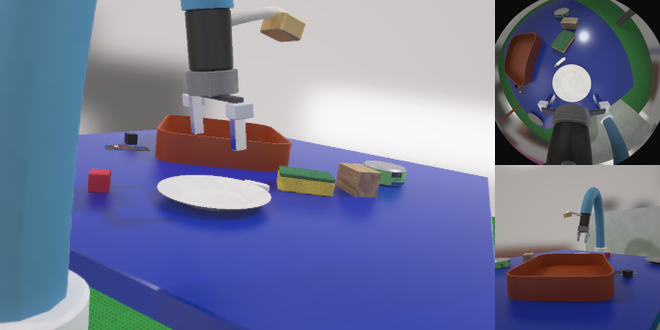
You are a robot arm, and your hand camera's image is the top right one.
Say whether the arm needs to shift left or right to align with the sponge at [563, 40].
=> left
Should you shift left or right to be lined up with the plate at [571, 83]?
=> left
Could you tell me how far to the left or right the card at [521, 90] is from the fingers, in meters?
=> 0.359 left
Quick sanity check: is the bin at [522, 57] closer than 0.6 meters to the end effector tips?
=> yes
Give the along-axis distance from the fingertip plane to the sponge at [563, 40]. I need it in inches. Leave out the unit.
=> 3.4
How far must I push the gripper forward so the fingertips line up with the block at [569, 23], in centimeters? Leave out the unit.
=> 9.0
